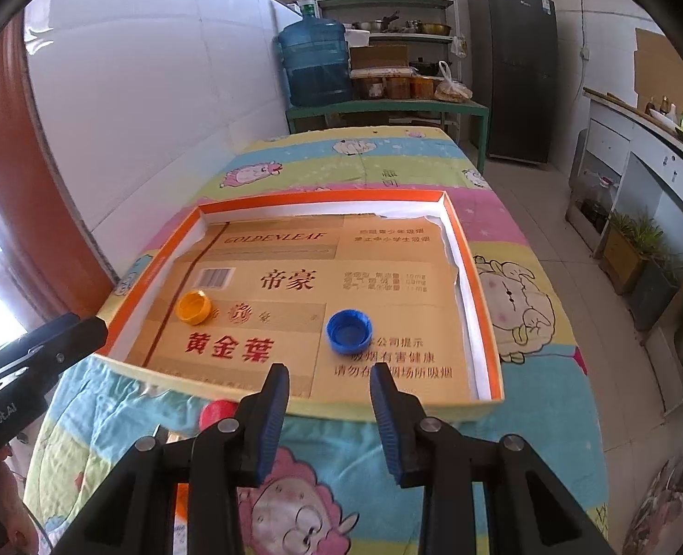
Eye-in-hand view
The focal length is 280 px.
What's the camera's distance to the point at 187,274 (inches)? The depth is 10.3 inches.
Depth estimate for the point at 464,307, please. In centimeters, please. Estimated at 20.5 centimeters.
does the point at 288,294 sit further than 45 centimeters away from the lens Nope
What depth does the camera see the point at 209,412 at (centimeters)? 15.0 centimeters, roughly.
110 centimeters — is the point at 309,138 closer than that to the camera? Yep
